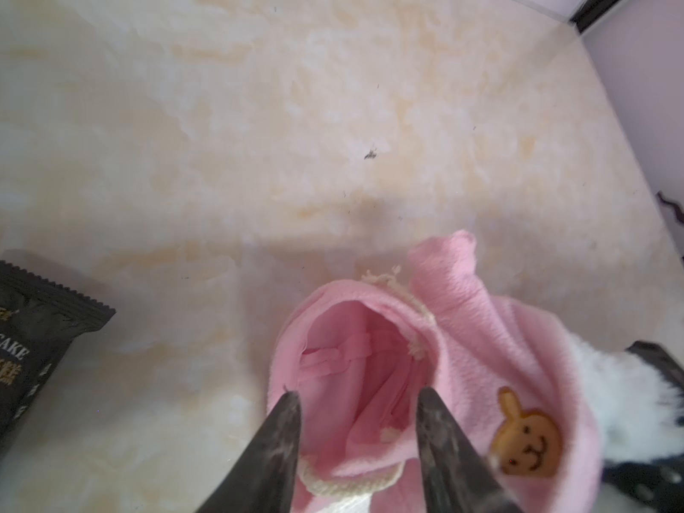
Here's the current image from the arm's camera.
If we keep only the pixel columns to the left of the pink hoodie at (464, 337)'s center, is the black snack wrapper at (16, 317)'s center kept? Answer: yes
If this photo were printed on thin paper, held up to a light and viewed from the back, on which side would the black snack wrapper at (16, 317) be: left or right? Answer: right
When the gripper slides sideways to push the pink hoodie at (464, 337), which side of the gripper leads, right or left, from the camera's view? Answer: right
